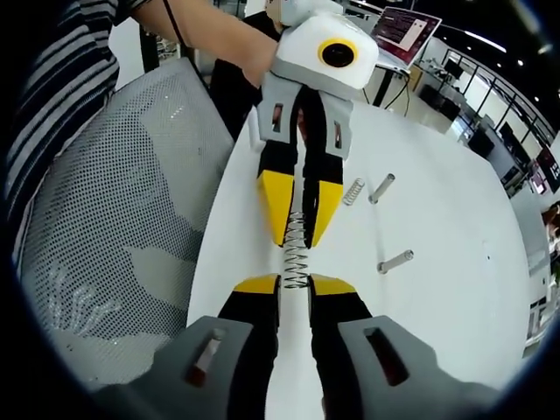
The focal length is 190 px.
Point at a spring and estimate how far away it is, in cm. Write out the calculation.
Pixel: (296, 242)
Edge pixels: (295, 212), (295, 288)
Size in pixels = 288 - 212 = 76 px
True size ~ 5.5 cm
Distance = focal length * true size / size in pixels = 190 * 5.5 / 76 = 13.8 cm
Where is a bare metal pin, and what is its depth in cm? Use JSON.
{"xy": [407, 255], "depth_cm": 16.3}
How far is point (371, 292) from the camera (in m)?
0.194
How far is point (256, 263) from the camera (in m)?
0.199
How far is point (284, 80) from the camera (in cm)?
12.6
